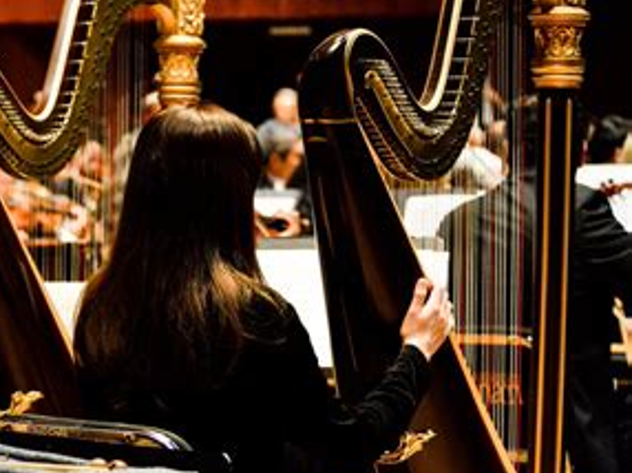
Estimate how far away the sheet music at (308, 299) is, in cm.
960.2
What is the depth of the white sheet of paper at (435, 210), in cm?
1106.2
